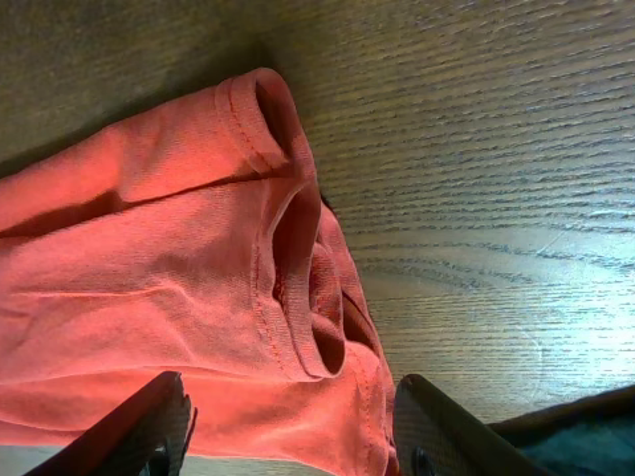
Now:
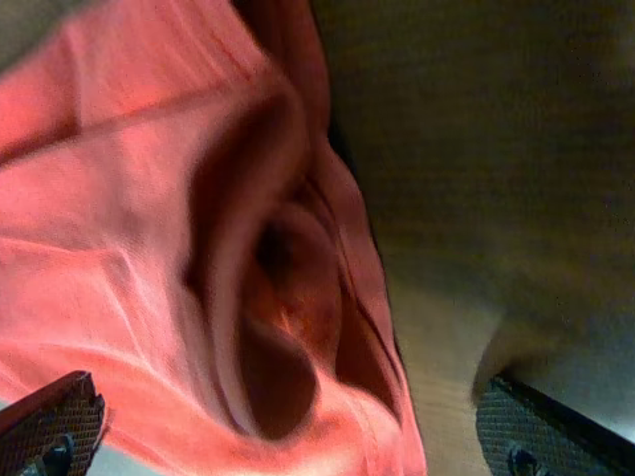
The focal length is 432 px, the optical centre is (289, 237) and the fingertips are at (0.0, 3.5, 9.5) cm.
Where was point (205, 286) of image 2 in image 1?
[288, 297]
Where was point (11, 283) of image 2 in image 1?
[41, 329]
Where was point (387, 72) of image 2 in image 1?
[343, 155]
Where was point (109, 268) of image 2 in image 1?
[159, 301]
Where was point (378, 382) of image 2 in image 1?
[364, 338]
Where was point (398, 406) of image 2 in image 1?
[377, 349]
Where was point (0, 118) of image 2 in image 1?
[29, 198]
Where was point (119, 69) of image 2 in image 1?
[164, 160]
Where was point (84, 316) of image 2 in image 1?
[126, 342]
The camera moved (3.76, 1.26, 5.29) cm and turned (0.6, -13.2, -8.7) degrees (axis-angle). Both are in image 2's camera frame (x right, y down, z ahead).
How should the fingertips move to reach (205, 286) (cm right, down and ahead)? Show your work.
Same point in image 1: (288, 297)
Lens distortion: small
Corrected for the turn = (288, 297) rotated by (-0.6, 13.2, 8.7) degrees = (379, 310)
Disparity in x = 379 − 205 = 174 px
Pixels from centre = 379 − 289 = 90 px
Depth = (focal length × move right − pixels from centre × move ahead) / disparity = (432 × 3.76 − 90 × 5.29) / 174 = (1624.32 − 476.1) / 174 = 1148.22 / 174 = 6.6 cm
Right of the camera = (x − centre x) × depth / focal length = (205 − 289) × 6.6 / 432 = -1.3 cm
Down from the camera = (y − centre y) × depth / focal length = (286 − 237) × 6.6 / 432 = 0.7 cm
From the fingertips = (right, down, depth) − fingertips = (-1.3, 0.7, 6.6) − (0.0, 3.5, 9.5) = (-1.3, -2.8, -2.9) cm
Between the fingers? no
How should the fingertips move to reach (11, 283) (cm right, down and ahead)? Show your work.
Same point in image 1: (41, 329)
Lens distortion: small
Corrected for the turn = (41, 329) rotated by (-0.6, 13.2, 8.7) degrees = (149, 297)
Disparity in x = 149 − 11 = 138 px
Pixels from centre = 149 − 289 = -140 px
Depth = (focal length × move right − pixels from centre × move ahead) / disparity = (432 × 3.76 − (-140) × 5.29) / 138 = (1624.32 − (-740.6)) / 138 = 2364.92 / 138 = 17.1 cm
Right of the camera = (x − centre x) × depth / focal length = (11 − 289) × 17.1 / 432 = -11.0 cm
Down from the camera = (y − centre y) × depth / focal length = (283 − 237) × 17.1 / 432 = 1.8 cm
From the fingertips = (right, down, depth) − fingertips = (-11.0, 1.8, 17.1) − (0.0, 3.5, 9.5) = (-11.0, -1.7, 7.6) cm
Between the fingers? no
